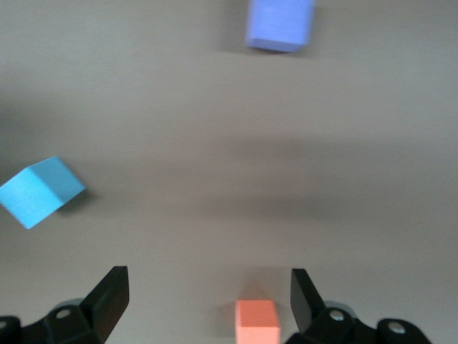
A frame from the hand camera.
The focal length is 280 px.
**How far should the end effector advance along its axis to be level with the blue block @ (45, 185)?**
Approx. 18.4 centimeters

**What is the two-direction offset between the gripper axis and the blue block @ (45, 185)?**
21.8 centimeters to the left, then 2.3 centimeters up

